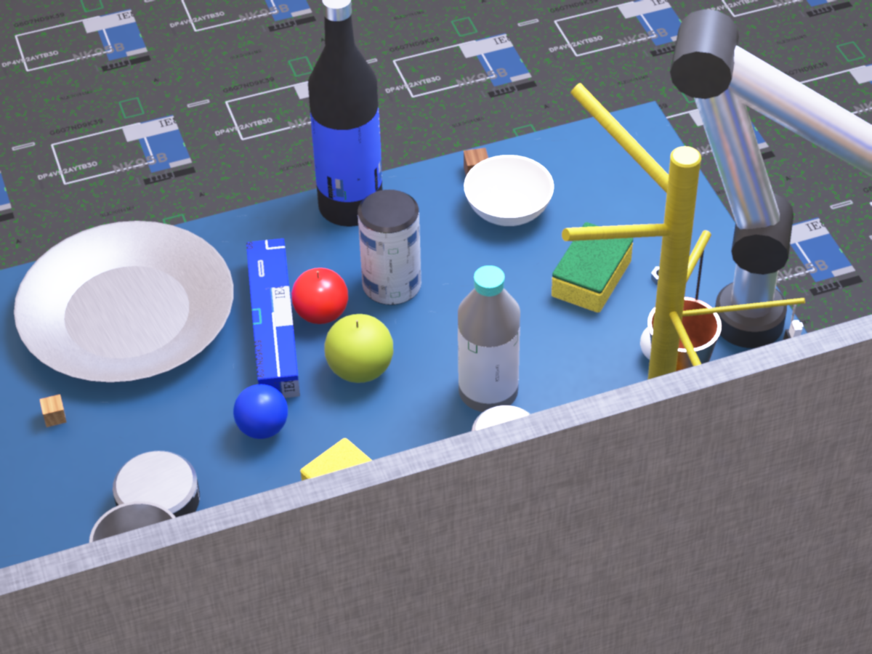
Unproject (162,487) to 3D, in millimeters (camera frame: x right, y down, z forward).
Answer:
(-275, 162, 1936)

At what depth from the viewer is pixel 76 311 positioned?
2141 millimetres

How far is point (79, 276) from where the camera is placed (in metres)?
2.172

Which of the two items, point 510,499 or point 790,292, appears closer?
point 510,499

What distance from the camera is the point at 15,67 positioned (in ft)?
12.123

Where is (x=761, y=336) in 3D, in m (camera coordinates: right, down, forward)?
(0.351, 0.010, 2.075)

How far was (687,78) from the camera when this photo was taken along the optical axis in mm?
1837

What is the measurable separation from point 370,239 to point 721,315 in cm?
38.7

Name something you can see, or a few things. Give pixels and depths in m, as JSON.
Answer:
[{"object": "ball", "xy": [260, 411], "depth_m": 1.981}, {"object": "can", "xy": [389, 246], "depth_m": 2.071}]

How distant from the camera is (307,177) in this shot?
348.0 cm

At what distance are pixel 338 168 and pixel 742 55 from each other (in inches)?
20.31

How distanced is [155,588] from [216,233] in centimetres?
100.1

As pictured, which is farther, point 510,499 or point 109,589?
point 510,499

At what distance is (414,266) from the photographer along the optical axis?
2113mm

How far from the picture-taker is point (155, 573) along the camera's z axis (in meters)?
1.253

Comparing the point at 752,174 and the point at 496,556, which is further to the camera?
the point at 752,174

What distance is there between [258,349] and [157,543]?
0.826 metres

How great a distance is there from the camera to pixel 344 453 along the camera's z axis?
1958 mm
